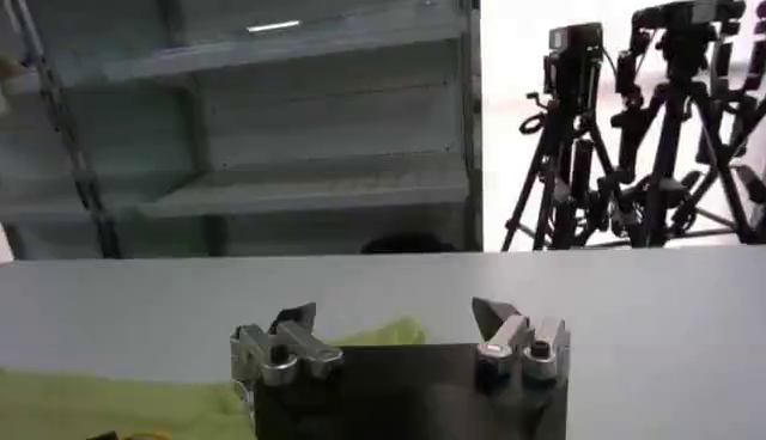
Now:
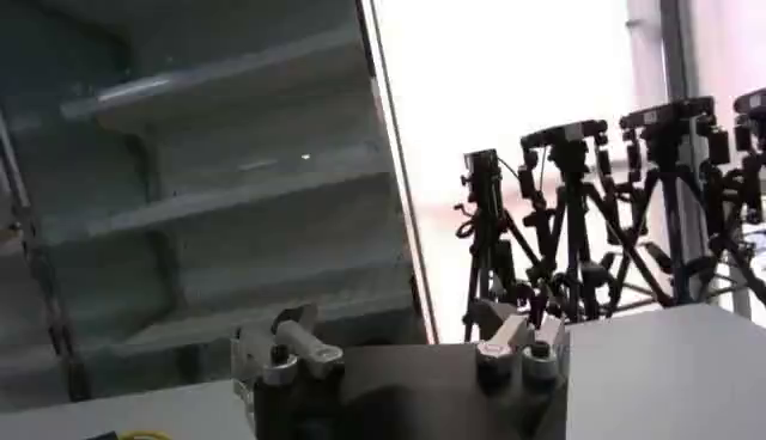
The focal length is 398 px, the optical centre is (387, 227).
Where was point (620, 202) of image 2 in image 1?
[725, 113]
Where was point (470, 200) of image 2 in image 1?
[549, 88]
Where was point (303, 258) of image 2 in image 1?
[342, 137]
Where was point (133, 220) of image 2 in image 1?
[158, 67]
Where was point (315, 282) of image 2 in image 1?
[354, 164]
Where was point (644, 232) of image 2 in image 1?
[741, 153]
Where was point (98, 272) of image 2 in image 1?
[122, 124]
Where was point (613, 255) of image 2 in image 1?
[698, 175]
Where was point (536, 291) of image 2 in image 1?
[607, 203]
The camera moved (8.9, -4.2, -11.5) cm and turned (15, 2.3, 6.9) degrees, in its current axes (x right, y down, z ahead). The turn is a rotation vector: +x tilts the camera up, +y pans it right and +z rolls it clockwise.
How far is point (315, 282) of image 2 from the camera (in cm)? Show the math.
Same point in image 1: (354, 164)
Lens distortion: small
With the camera's turn undone = (354, 164) rotated by (-15, -2.3, -6.9) degrees = (337, 274)
Parallax in x = 337 - 315 = 22 px
Pixels from centre = 337 - 387 = -50 px
Depth = (focal length · move right - pixels from centre · move ahead) / parallax = (398 · 8.9 - (-50) · (-11.5)) / 22 = (3542.2 - 575) / 22 = 2967.2 / 22 = 134.9 cm
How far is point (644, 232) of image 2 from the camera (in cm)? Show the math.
Same point in image 1: (741, 153)
Lens distortion: small
With the camera's turn undone = (741, 153) rotated by (-15, -2.3, -6.9) degrees = (700, 220)
Parallax in x = 700 - 644 = 56 px
Pixels from centre = 700 - 387 = 313 px
Depth = (focal length · move right - pixels from centre · move ahead) / parallax = (398 · 8.9 - 313 · (-11.5)) / 56 = (3542.2 - (-3599.5)) / 56 = 7141.7 / 56 = 127.5 cm
